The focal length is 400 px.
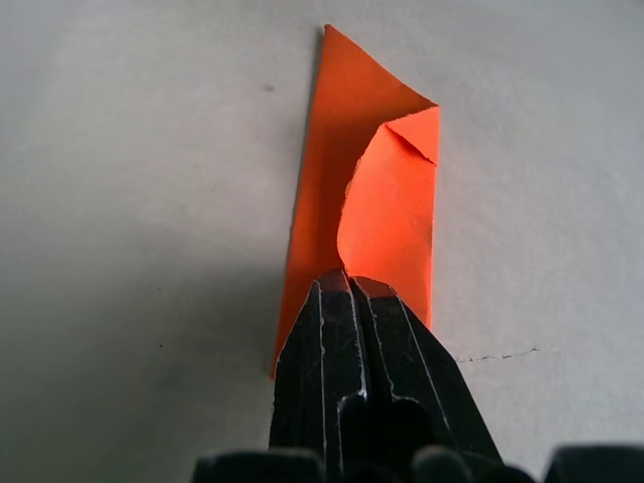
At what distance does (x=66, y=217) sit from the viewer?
0.098 m

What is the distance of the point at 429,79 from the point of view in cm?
16.8

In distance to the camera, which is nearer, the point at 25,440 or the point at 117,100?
the point at 25,440

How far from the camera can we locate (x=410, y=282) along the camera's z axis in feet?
0.375

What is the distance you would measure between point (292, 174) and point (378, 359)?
0.243ft

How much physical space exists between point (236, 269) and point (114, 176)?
0.139 feet

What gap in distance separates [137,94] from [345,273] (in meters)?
0.085

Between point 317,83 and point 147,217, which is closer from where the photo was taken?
point 147,217

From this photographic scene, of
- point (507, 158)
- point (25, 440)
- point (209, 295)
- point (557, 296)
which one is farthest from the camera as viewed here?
point (507, 158)

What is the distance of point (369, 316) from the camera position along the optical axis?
74 mm

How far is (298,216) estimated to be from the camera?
4.57 inches

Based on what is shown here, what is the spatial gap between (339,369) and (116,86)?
11.2cm

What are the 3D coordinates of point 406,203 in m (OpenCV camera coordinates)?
(0.027, -0.011, 0.128)

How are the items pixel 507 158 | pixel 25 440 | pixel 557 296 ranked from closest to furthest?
1. pixel 25 440
2. pixel 557 296
3. pixel 507 158

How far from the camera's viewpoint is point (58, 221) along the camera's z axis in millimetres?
98

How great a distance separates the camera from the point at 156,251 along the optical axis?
10.0 cm

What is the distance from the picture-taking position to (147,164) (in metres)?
0.111

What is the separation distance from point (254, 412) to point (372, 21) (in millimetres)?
169

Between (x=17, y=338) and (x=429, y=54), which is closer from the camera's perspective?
(x=17, y=338)

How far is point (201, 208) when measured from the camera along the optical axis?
110 millimetres

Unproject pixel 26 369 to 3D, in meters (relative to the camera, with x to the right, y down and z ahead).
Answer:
(-0.062, 0.027, 0.082)

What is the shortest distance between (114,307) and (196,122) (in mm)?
62

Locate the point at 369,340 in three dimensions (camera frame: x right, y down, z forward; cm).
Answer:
(0.8, 1.8, 6.9)
